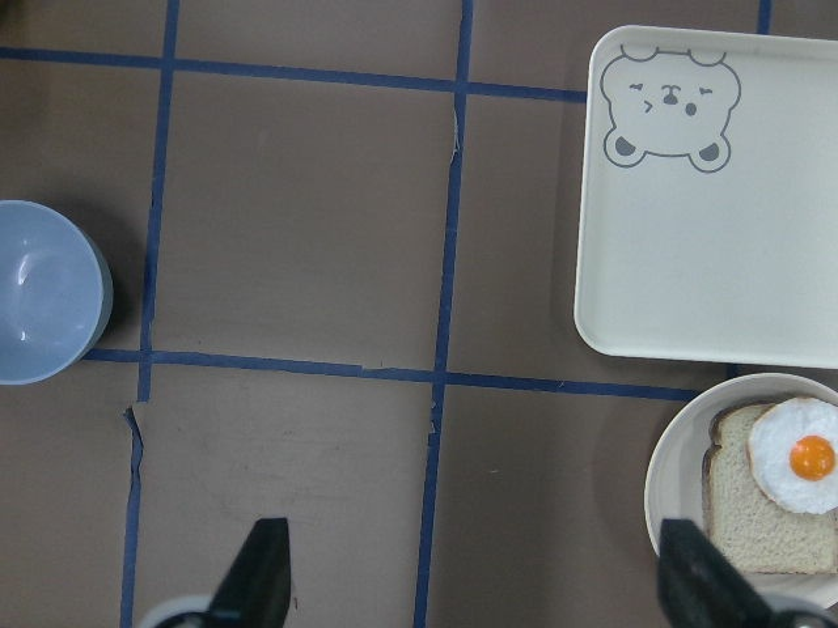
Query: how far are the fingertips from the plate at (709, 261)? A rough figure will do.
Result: around 41cm
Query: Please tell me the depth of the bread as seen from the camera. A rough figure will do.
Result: around 48cm
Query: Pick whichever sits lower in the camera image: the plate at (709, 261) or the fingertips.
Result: the fingertips
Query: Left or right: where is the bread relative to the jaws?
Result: right
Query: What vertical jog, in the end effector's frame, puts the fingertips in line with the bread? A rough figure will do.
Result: down by 15cm
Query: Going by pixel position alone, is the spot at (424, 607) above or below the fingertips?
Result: below
